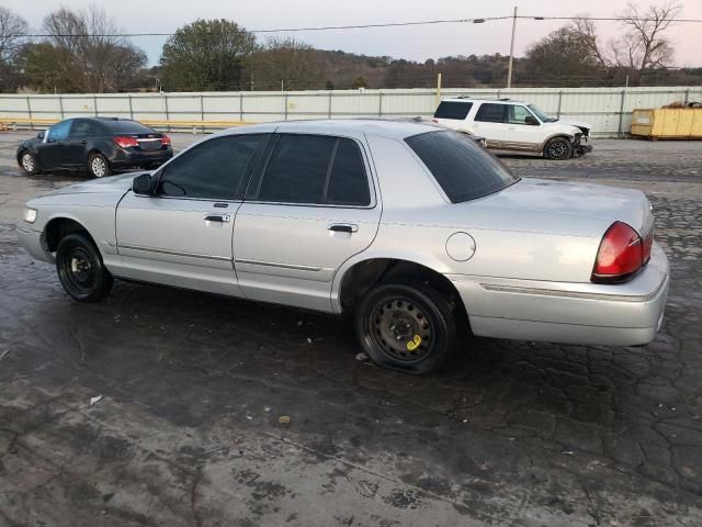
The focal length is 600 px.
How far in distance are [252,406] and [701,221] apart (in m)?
7.92

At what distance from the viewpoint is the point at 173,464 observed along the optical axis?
10.0ft

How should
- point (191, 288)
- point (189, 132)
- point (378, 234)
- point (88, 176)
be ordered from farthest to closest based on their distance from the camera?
1. point (189, 132)
2. point (88, 176)
3. point (191, 288)
4. point (378, 234)

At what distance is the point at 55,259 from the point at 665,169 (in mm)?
14826

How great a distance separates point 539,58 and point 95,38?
1764 inches

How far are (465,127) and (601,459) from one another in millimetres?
16899

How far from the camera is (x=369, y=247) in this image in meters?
3.83

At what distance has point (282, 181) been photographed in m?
4.28

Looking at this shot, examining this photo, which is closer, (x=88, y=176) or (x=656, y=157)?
(x=88, y=176)

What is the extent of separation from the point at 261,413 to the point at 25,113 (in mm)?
42866

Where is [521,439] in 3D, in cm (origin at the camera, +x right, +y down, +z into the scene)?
(92, 95, 323)

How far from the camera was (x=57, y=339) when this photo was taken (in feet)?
15.3

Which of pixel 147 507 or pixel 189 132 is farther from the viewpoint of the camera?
pixel 189 132

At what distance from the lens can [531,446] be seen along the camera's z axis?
10.4 ft

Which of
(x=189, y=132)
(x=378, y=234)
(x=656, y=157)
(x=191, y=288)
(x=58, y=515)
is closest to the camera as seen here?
(x=58, y=515)

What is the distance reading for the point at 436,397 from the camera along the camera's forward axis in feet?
12.2

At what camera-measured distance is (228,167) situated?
14.9 feet

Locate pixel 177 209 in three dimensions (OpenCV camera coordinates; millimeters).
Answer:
(-1335, -417, 4621)

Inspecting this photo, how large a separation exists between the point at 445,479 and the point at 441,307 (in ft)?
3.80

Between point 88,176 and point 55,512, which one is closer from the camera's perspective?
point 55,512

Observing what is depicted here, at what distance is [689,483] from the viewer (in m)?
2.83

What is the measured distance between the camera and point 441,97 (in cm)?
2933

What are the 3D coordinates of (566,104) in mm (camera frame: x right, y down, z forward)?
(10045, -7387, 28047)
